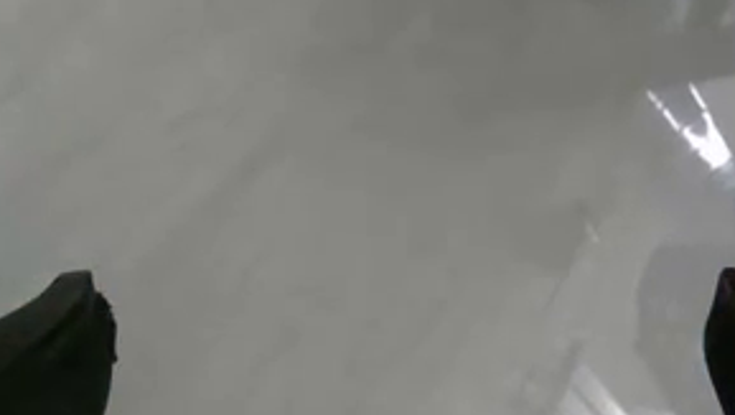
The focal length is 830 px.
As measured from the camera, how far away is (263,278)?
0.221 metres

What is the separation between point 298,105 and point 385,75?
3.3 centimetres

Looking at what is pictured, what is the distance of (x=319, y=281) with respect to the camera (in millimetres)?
232

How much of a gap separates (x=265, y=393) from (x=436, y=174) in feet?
0.281

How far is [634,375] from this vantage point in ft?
1.014

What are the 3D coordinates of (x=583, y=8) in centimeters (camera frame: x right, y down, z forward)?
(7.9, -7.3, 30.4)

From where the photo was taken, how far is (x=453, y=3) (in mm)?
267

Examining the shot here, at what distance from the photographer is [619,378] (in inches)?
11.98

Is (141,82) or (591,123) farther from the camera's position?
(591,123)

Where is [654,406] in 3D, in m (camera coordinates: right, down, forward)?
(0.107, 0.074, 0.315)

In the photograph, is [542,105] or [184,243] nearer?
[184,243]

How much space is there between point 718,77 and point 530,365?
0.528ft

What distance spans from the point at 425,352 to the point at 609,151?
0.111m

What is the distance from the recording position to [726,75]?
35.6 centimetres

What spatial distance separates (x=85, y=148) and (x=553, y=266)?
0.538 ft

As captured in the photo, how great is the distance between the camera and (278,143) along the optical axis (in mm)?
226

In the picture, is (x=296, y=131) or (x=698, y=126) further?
(x=698, y=126)

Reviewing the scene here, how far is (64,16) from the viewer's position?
19.3 centimetres

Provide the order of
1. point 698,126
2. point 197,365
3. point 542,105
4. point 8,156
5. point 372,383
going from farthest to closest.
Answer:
point 698,126, point 542,105, point 372,383, point 197,365, point 8,156

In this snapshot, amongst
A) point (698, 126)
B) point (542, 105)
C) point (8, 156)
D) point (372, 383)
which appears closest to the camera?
point (8, 156)

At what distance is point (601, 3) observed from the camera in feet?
1.017

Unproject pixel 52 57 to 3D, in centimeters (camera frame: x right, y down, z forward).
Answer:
(-7.5, -3.6, 19.1)

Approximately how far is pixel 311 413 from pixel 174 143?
0.083m
